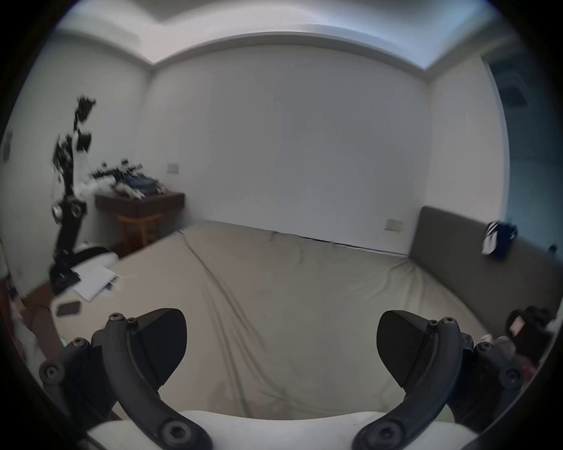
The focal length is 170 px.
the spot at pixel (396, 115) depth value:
105.2 cm
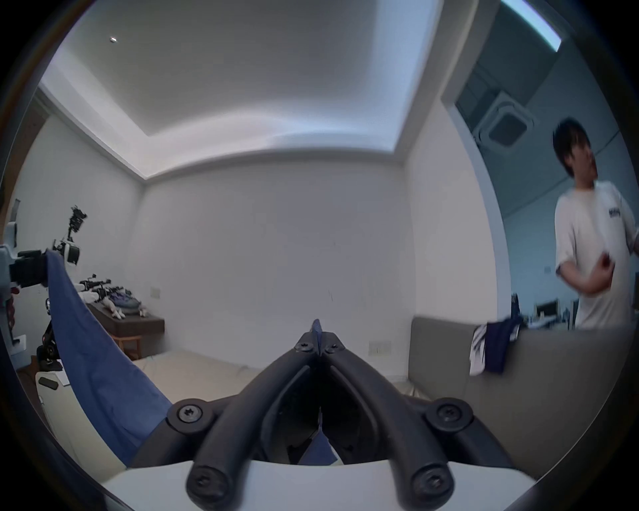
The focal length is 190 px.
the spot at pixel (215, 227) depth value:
169.2 cm
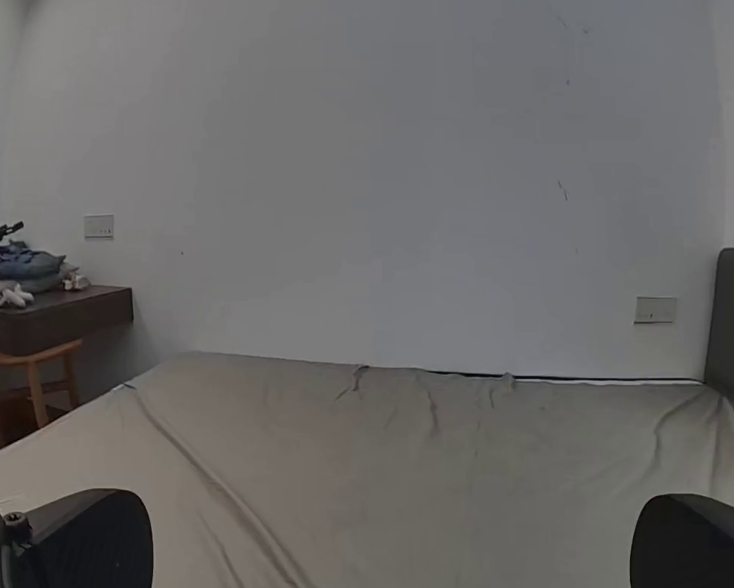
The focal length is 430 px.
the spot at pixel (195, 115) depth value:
146.1 cm
